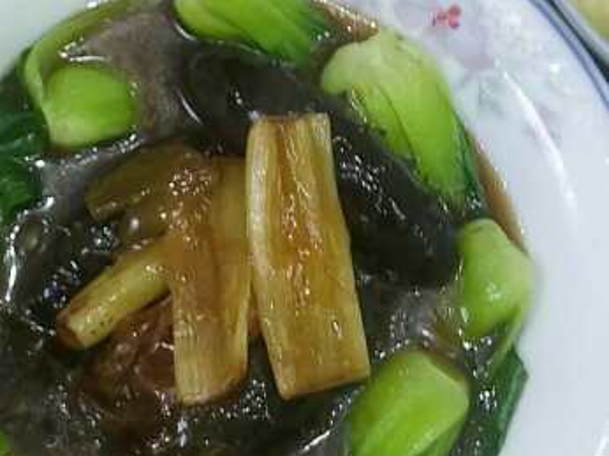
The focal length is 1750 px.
camera-to-cooked vegetable dish near <212, 301> distance:
44.8 centimeters
pixel <120, 97> depth from viewpoint:
48.1 centimeters
the green bok choy leaf near <409, 113> depth from viewpoint:
47.1 centimeters
depth of pixel <513, 264>:
46.3 centimeters
measured depth of pixel <340, 330>:
44.5 centimeters
distance between the cooked vegetable dish near <212, 301> and the green bok choy leaf near <409, 113>:
7.7 centimeters
